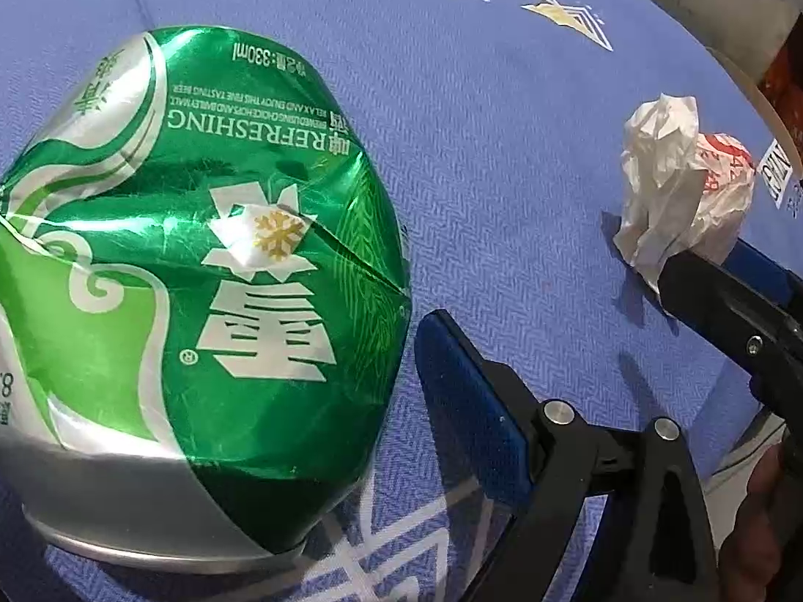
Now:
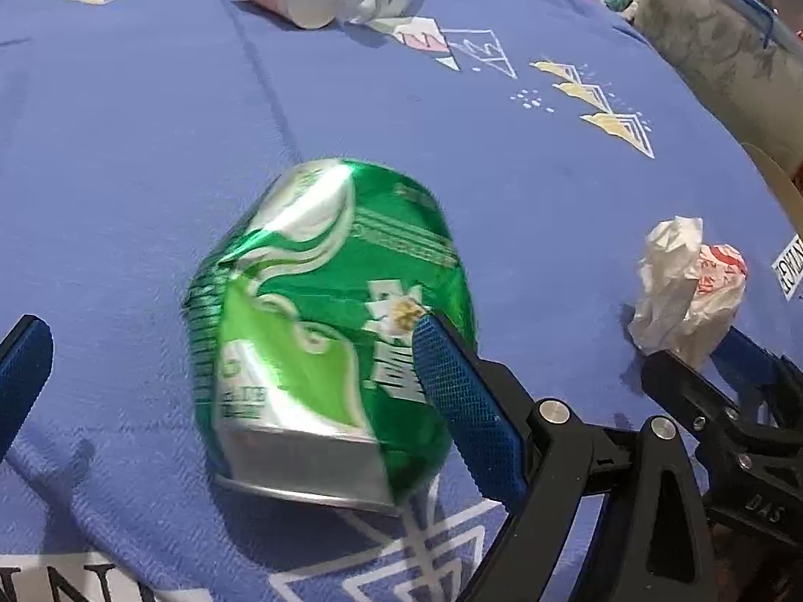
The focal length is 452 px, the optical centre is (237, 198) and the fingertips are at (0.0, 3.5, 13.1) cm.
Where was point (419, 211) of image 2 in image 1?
[279, 78]
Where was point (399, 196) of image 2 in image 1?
[241, 61]
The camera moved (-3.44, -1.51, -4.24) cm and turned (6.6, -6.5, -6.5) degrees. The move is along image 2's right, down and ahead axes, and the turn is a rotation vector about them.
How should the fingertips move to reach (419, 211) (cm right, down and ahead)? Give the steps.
Match in image 1: (279, 78)
Lens distortion: too large to triangulate
Depth by eye: about 13.6 cm
Right of the camera: about 5.8 cm
Down from the camera: about 0.4 cm
From the fingertips = (right, down, depth) - fingertips = (5.8, 0.4, 13.6) - (0.0, 3.5, 13.1) = (5.8, -3.1, 0.5) cm
Between the fingers? no
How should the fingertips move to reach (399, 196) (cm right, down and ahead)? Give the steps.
Match in image 1: (241, 61)
Lens distortion: too large to triangulate
Depth by eye: about 13.7 cm
Right of the camera: about 5.2 cm
Down from the camera: about -0.1 cm
From the fingertips = (right, down, depth) - fingertips = (5.2, -0.1, 13.7) - (0.0, 3.5, 13.1) = (5.2, -3.6, 0.6) cm
Between the fingers? no
